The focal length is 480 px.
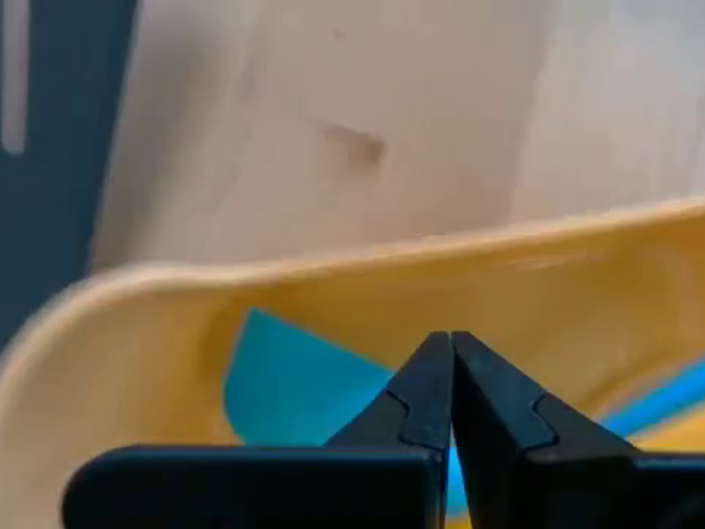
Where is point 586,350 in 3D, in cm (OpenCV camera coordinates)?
(8.6, 3.1, 16.5)

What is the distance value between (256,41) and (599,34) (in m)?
0.122

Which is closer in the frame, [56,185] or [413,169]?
[56,185]

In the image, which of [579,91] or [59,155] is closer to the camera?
[59,155]

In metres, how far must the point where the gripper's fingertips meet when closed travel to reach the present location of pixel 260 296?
0.064

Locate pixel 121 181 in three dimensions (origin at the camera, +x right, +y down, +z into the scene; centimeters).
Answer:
(-7.0, -2.5, 15.4)

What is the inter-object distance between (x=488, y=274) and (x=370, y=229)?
4.3cm

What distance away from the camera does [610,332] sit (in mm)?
165

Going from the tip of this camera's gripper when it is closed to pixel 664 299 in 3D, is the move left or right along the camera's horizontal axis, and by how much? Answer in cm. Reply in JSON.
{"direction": "right", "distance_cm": 9.4}

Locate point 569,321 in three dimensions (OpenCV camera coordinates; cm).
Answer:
(7.8, 2.0, 16.4)

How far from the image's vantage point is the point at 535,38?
164 mm

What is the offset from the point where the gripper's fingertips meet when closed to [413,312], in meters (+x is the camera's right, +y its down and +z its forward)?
(-0.001, -0.004, 0.049)

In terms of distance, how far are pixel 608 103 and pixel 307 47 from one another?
110 mm

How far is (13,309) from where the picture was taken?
13.6cm

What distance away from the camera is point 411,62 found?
0.526 ft

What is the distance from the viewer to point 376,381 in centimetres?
14.7

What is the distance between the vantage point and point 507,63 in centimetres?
16.3

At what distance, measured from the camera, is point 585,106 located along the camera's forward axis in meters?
0.166

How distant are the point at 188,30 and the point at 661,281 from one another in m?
0.183

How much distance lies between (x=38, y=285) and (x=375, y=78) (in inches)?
4.56

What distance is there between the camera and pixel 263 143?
0.157 metres

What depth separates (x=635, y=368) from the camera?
165 mm

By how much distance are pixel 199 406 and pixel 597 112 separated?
0.171 m

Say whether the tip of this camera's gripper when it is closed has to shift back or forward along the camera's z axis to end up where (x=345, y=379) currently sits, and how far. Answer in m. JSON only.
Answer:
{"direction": "forward", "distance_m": 0.038}

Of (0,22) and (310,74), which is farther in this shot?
(310,74)
